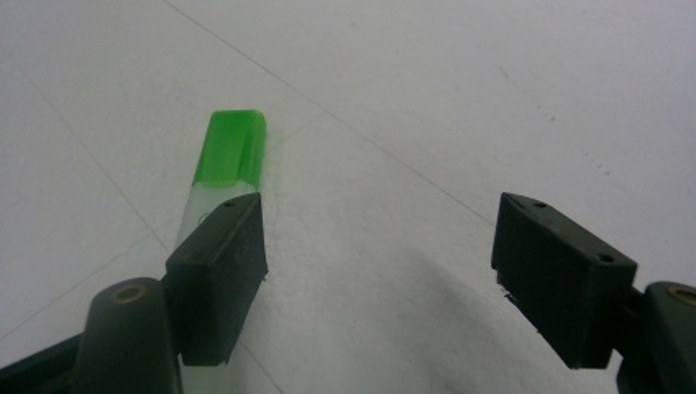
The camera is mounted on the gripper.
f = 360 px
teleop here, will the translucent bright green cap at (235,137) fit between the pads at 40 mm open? Yes.
